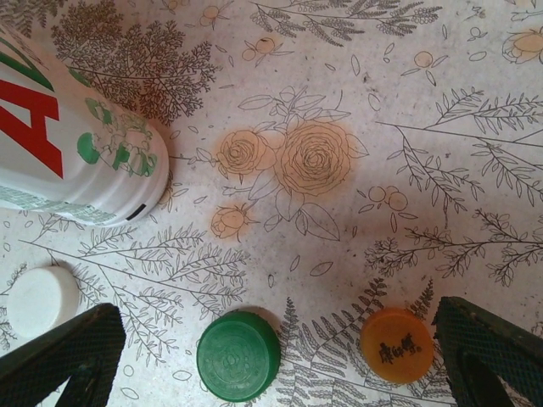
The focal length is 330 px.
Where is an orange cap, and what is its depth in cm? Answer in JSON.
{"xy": [397, 345], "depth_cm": 13.9}
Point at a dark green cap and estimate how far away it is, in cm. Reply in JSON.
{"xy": [238, 354], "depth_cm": 15.3}
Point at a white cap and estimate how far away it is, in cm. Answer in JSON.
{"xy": [41, 298], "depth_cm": 18.6}
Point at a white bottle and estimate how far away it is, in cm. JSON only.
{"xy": [81, 161], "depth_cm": 13.4}
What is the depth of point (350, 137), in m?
0.173
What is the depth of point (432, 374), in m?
0.144
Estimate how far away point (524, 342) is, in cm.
6.4
